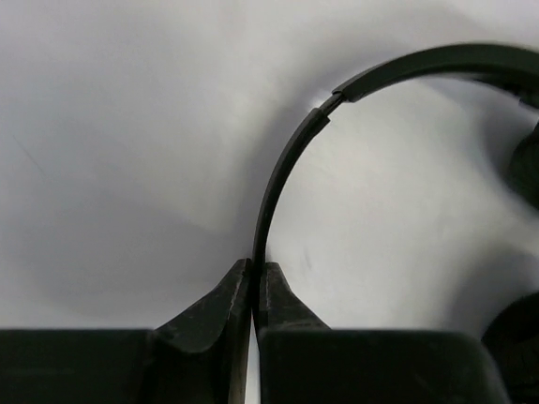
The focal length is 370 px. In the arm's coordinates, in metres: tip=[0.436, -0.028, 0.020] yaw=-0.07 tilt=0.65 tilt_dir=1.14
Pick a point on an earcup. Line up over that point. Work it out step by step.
Earcup: at (525, 323)
Spot straight below the gripper: (258, 269)
Error right in the picture ≈ 0.124 m
Error up in the picture ≈ -0.032 m
Picture right, in the arm's axes = (cos(yaw), sin(yaw)) = (cos(-0.07), sin(-0.07)) = (0.998, -0.070)
Picture up, in the arm's axes = (-sin(yaw), cos(yaw)) = (0.070, 0.998)
Move = error right × picture right + error up × picture up = 0.124 × (0.998, -0.070) + (-0.032) × (0.070, 0.998) = (0.122, -0.041) m
Target = tip + move = (0.436, -0.028) + (0.122, -0.041) = (0.558, -0.069) m
Length of the move = √(0.122² + (-0.041)²) = 0.129 m
Already lined up (within 0.02 m)? 0.129 ≥ 0.02, so no
